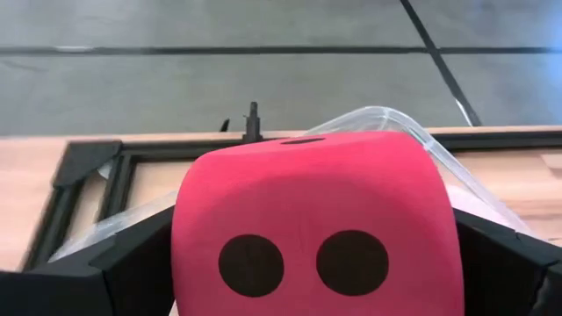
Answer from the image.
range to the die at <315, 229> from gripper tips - 1.6 inches
